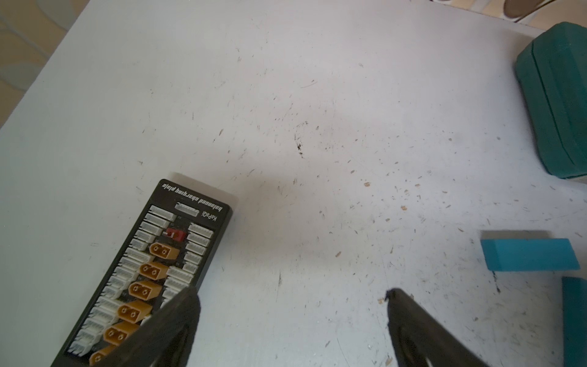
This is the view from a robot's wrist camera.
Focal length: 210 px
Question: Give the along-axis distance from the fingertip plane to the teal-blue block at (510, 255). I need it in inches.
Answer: 3.6

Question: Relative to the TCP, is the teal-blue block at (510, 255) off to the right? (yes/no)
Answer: yes

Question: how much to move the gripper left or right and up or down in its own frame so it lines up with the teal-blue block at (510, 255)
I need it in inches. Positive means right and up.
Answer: (8.7, -2.7)

